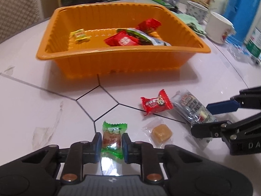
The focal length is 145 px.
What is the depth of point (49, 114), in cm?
19.3
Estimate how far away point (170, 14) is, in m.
0.28
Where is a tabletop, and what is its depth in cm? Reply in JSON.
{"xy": [19, 113], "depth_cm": 19.0}
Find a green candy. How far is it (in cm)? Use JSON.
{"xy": [112, 140], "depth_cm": 15.3}
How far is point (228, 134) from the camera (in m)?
0.11
